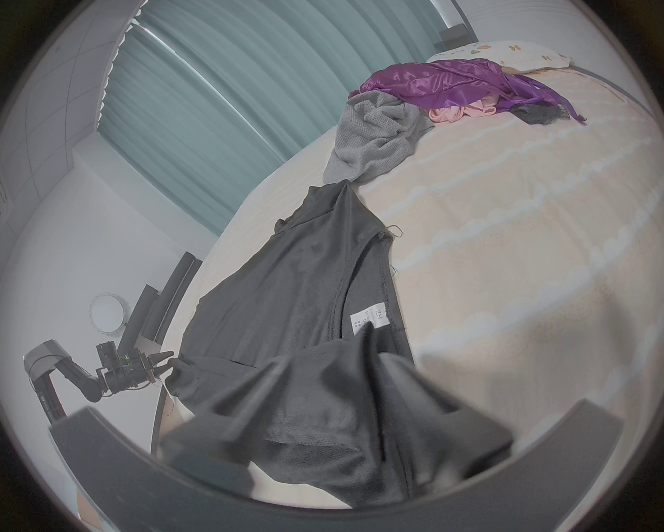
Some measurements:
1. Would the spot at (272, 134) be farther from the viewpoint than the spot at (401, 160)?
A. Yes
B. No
A.
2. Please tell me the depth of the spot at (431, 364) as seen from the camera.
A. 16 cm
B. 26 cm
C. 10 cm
C.
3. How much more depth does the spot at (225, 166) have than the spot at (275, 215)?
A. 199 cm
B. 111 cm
B.
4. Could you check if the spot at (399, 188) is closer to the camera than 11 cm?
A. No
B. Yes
A.
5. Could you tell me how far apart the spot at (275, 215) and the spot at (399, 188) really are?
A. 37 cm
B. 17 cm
A.
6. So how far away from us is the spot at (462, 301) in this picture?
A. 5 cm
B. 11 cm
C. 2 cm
B.
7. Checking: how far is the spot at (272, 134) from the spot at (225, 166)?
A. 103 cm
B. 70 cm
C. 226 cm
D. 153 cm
B.
